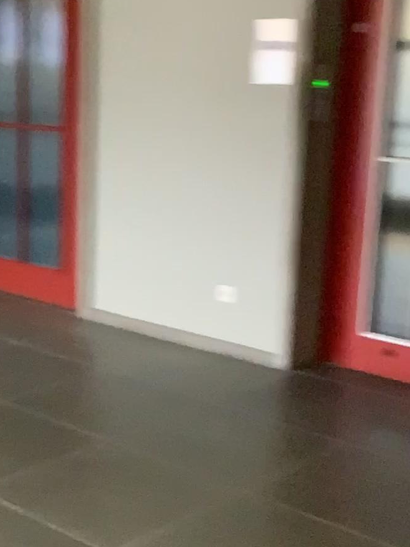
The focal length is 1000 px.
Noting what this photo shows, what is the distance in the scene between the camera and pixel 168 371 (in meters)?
4.94

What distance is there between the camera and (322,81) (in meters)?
4.85

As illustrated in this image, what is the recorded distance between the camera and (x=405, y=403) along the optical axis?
4669mm

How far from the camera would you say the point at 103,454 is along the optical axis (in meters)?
3.86

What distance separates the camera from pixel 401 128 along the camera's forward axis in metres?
4.87

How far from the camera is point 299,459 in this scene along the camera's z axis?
12.9ft
